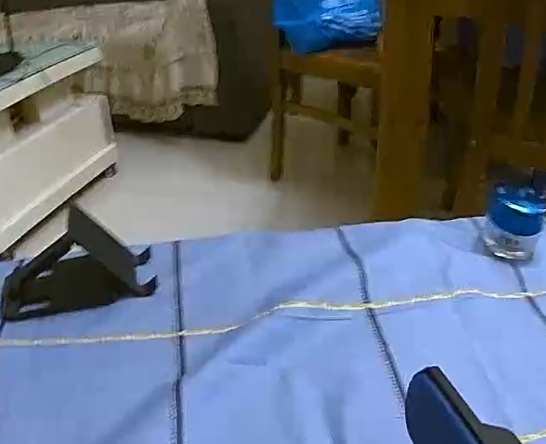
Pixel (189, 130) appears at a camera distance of 73.4 in.
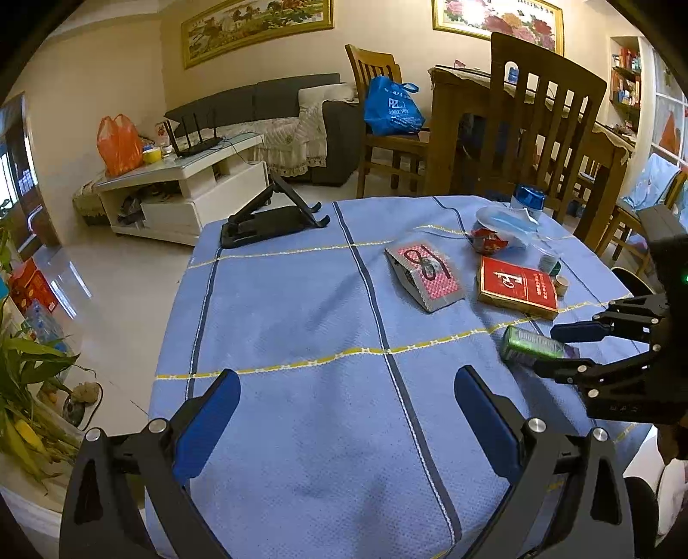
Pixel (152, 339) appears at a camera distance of 30.6 in.
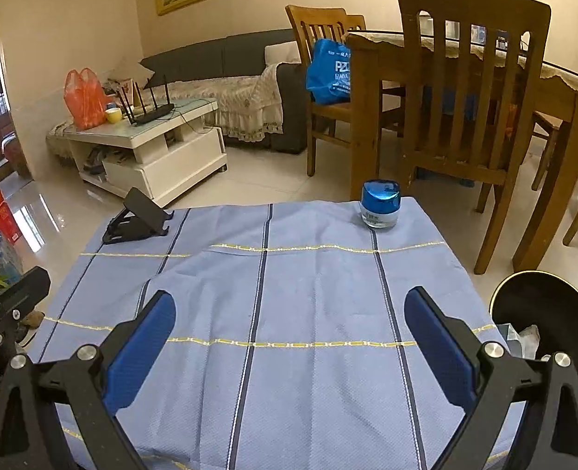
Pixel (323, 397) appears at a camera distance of 9.6 in.
